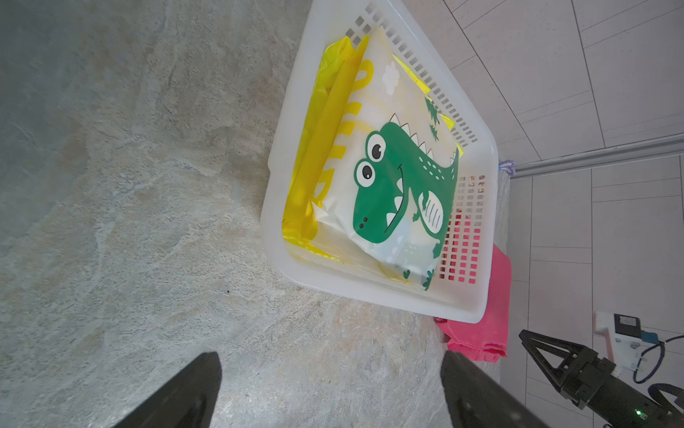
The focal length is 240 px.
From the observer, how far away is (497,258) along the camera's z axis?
0.555m

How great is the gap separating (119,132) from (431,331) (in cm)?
49.5

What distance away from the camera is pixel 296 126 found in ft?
0.523

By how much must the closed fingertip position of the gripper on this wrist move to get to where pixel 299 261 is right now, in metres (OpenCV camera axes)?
(-0.023, -0.025, 0.060)

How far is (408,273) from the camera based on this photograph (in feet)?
0.981

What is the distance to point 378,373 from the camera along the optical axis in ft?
1.153

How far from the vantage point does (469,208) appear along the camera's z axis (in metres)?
0.381

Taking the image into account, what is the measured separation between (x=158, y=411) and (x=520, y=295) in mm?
895

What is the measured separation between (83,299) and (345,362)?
26.8 cm

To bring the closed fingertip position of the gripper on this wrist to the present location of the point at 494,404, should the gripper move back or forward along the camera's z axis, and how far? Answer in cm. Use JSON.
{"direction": "back", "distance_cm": 3.2}

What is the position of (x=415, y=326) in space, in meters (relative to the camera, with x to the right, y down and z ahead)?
(0.138, 0.170, 0.410)

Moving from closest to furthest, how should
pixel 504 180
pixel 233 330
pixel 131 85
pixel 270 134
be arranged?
pixel 131 85, pixel 233 330, pixel 270 134, pixel 504 180

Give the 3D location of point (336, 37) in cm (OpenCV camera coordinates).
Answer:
(0.1, -17.6, 24.6)

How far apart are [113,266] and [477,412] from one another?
23.3 centimetres

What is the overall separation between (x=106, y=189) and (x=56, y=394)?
5.19 inches

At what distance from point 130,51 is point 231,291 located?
20.1 centimetres

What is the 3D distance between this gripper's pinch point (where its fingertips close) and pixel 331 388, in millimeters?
249

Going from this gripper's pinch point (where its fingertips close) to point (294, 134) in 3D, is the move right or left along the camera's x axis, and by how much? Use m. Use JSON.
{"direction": "left", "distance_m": 0.027}

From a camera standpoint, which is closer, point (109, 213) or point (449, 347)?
point (109, 213)

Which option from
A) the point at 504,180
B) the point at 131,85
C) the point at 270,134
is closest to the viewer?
the point at 131,85

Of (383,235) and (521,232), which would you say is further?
(521,232)

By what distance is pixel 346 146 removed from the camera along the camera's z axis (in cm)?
21.6

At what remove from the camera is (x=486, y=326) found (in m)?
0.506

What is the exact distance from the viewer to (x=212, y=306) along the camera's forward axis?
217 mm

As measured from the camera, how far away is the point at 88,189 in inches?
6.69

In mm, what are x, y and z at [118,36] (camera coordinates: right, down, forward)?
(-166, -133, 183)

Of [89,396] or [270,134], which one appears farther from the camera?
[270,134]
